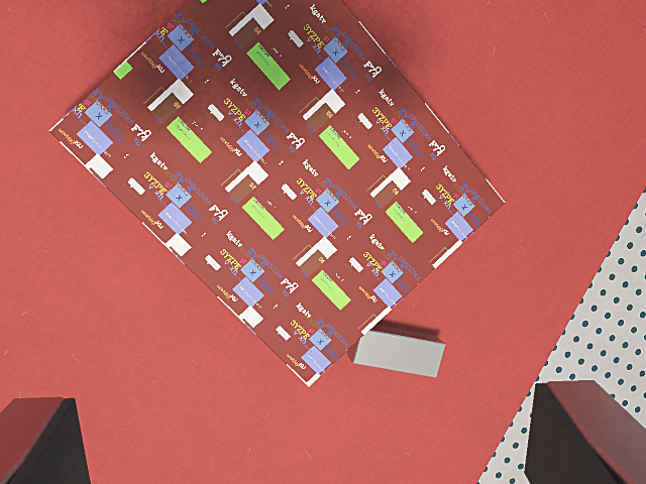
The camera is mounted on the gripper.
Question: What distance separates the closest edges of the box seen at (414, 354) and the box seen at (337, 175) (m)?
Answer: 0.006m

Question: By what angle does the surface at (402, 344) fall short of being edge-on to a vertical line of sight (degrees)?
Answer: 90°

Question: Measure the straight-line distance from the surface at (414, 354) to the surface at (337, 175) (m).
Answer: 0.145m

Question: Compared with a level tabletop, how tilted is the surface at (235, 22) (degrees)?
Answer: 0°

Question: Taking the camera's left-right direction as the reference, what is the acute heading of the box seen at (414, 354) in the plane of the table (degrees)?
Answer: 14°

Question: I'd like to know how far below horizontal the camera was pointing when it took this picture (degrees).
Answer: 76°

